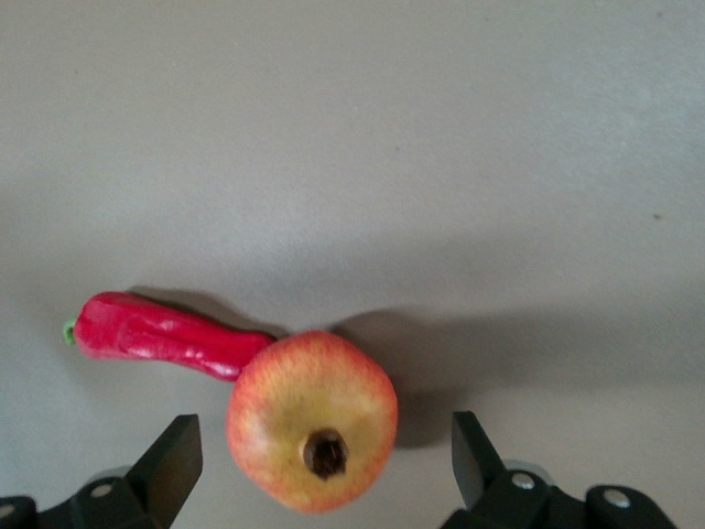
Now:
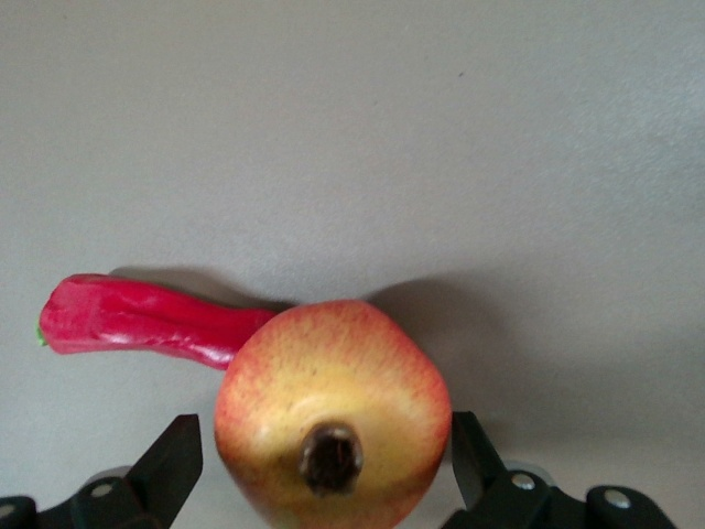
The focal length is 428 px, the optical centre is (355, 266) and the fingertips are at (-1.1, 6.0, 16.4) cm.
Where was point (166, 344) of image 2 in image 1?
[183, 359]
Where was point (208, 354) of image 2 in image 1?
[218, 369]
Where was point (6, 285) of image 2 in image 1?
[36, 287]
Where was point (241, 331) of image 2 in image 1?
[244, 351]
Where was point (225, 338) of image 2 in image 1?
[231, 357]
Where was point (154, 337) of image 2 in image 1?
[172, 354]
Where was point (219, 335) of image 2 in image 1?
[226, 354]
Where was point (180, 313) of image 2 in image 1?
[192, 335]
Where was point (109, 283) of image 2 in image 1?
[133, 306]
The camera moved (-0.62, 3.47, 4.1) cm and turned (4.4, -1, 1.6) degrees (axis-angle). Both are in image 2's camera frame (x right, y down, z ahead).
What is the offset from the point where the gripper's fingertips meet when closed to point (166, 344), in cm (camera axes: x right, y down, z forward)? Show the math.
In image 1: (183, 359)
Lens distortion: small
With the camera's turn undone = (183, 359) rotated by (-4.4, 1, -1.6) degrees = (191, 398)
Shift in y = 398 − 344 = 54 px
Pixels from centre = 398 − 266 = 132 px
Depth = (focal length × move down − pixels from centre × move ahead) ÷ shift = (428 × 3.47 − 132 × 4.1) ÷ 54 = (1485.16 − 541.2) ÷ 54 = 943.96 ÷ 54 = 17.5 cm
Right of the camera = (x − centre x) × depth ÷ focal length = (166 − 355) × 17.5 ÷ 428 = -7.7 cm
Down from the camera = (y − centre y) × depth ÷ focal length = (344 − 266) × 17.5 ÷ 428 = 3.2 cm
From the fingertips = (right, down, depth) − fingertips = (-7.7, 3.2, 17.5) − (-1.1, 6.0, 16.4) = (-6.6, -2.8, 1.1) cm
Between the fingers? no
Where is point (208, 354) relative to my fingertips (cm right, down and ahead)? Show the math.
In image 1: (218, 369)
Lens distortion: small
With the camera's turn undone = (218, 369) rotated by (-4.4, 1, -1.6) degrees = (227, 408)
Shift in y = 408 − 354 = 54 px
Pixels from centre = 408 − 266 = 142 px
Depth = (focal length × move down − pixels from centre × move ahead) ÷ shift = (428 × 3.47 − 142 × 4.1) ÷ 54 = (1485.16 − 582.2) ÷ 54 = 902.96 ÷ 54 = 16.7 cm
Right of the camera = (x − centre x) × depth ÷ focal length = (208 − 355) × 16.7 ÷ 428 = -5.7 cm
Down from the camera = (y − centre y) × depth ÷ focal length = (354 − 266) × 16.7 ÷ 428 = 3.4 cm
From the fingertips = (right, down, depth) − fingertips = (-5.7, 3.4, 16.7) − (-1.1, 6.0, 16.4) = (-4.6, -2.6, 0.3) cm
Between the fingers? no
